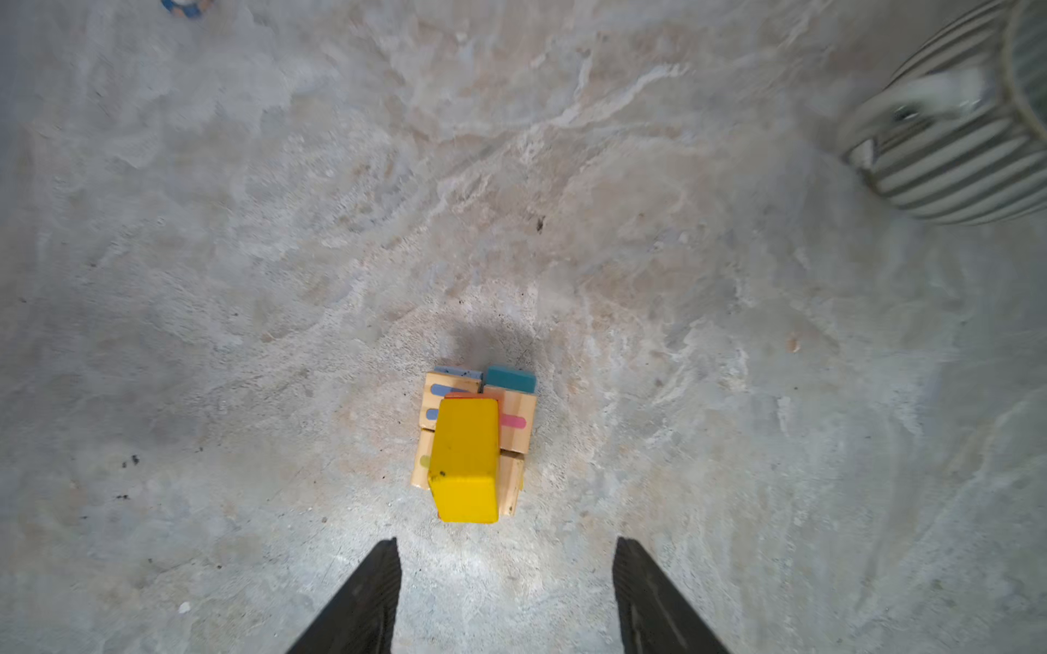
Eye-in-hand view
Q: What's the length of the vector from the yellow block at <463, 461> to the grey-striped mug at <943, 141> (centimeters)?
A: 27.2
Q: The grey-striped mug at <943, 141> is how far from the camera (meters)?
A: 0.180
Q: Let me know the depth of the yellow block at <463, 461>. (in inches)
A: 6.5
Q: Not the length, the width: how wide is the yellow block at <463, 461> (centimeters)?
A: 3.1
